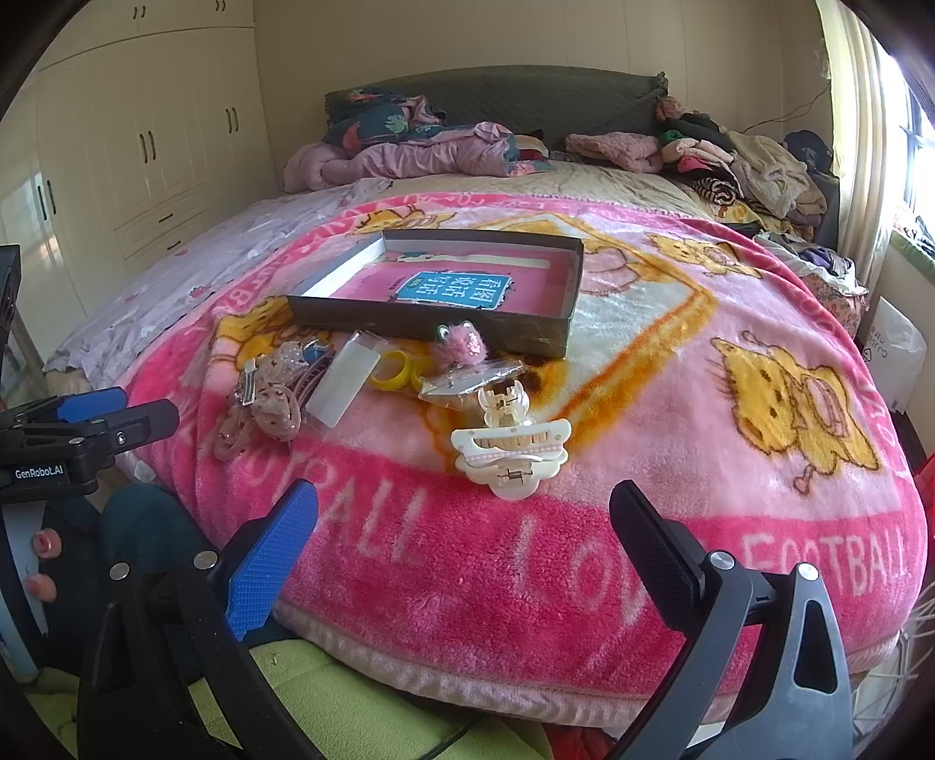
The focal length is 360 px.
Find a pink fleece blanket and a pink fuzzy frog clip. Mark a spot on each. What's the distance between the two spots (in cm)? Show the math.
Pink fleece blanket: pixel (706, 381), depth: about 25.9 cm
Pink fuzzy frog clip: pixel (459, 346), depth: about 26.3 cm
Gap in the image plane: about 21.3 cm
Depth gap = 26.3 - 25.9 = 0.4 cm
Distance = sqrt(gap in the image plane^2 + depth gap^2) = sqrt(21.3^2 + 0.4^2) = 21.3 cm
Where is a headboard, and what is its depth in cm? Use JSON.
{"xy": [560, 101], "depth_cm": 151.1}
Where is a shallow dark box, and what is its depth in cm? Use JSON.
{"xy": [508, 331], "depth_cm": 29.9}
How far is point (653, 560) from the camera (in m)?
0.076
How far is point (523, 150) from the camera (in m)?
1.534
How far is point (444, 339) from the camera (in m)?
0.267
